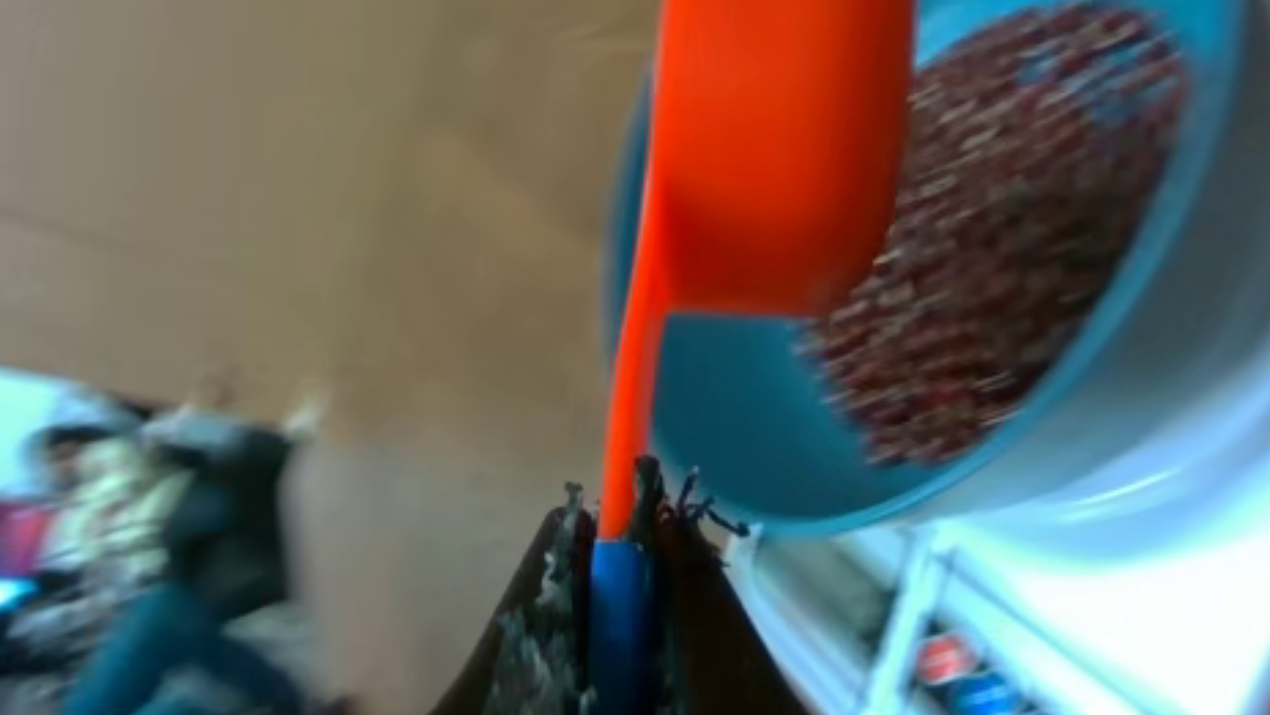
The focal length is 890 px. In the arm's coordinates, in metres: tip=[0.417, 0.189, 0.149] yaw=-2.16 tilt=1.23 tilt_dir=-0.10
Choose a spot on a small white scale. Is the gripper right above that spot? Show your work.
Small white scale: pixel (1150, 590)
Where the gripper would land: (1236, 654)
Offset right in the image ≈ -0.012 m
Offset up in the image ≈ 0.012 m
Image right, in the arm's axes = (cos(yaw), sin(yaw)) = (cos(-2.16), sin(-2.16)) = (-0.556, -0.831)
Image up, in the arm's axes = (-sin(yaw), cos(yaw)) = (0.831, -0.556)
Move = offset right · image right + offset up · image up = -0.012 · (-0.556, -0.831) + 0.012 · (0.831, -0.556) = (0.017, 0.003) m
Goal = tip + move = (0.417, 0.189) + (0.017, 0.003) = (0.434, 0.192) m
Distance to move = √(0.017² + 0.003²) = 0.017 m
Lined up (within 0.02 m)? 0.017 < 0.02, so yes
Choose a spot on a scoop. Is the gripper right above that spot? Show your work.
Scoop: pixel (784, 56)
Where the gripper would land: (1236, 654)
Offset right in the image ≈ 0.029 m (as if seen from straight overhead; perspective puts the point's pixel left of the landing spot)
Offset up in the image ≈ 0.048 m
Image right, in the arm's axes = (cos(yaw), sin(yaw)) = (cos(-2.16), sin(-2.16)) = (-0.556, -0.831)
Image up, in the arm's axes = (-sin(yaw), cos(yaw)) = (0.831, -0.556)
Move = offset right · image right + offset up · image up = 0.029 · (-0.556, -0.831) + 0.048 · (0.831, -0.556) = (0.024, -0.051) m
Goal = tip + move = (0.417, 0.189) + (0.024, -0.051) = (0.441, 0.138) m
Distance to move = √(0.024² + (-0.051)²) = 0.056 m
Lined up (within 0.02 m)? 0.056 ≥ 0.02, so no
